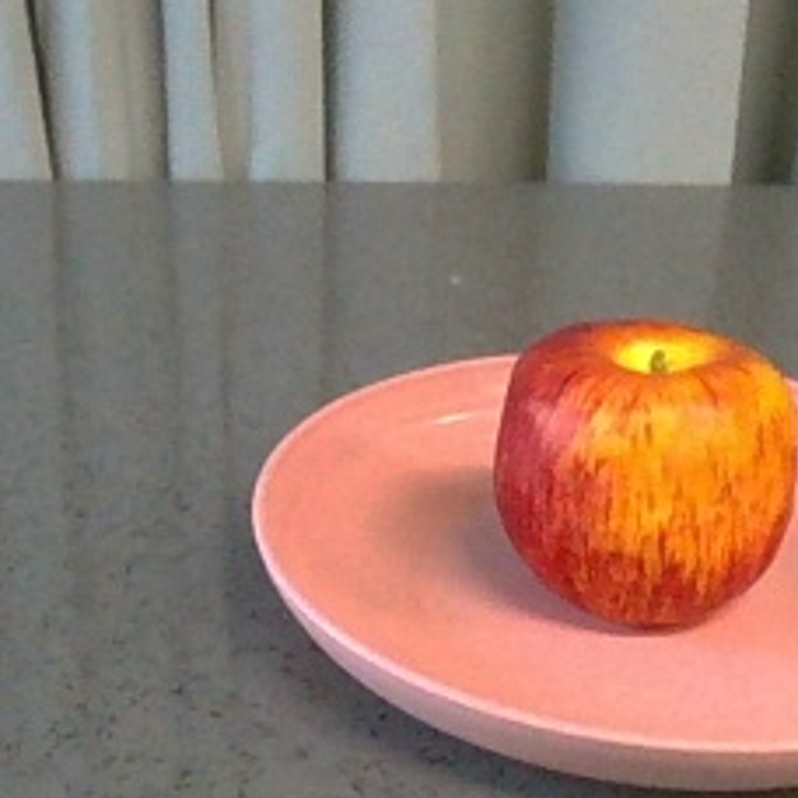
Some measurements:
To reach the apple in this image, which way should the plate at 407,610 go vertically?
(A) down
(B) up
B

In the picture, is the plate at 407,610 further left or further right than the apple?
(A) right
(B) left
B

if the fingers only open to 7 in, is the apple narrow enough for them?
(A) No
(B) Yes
B

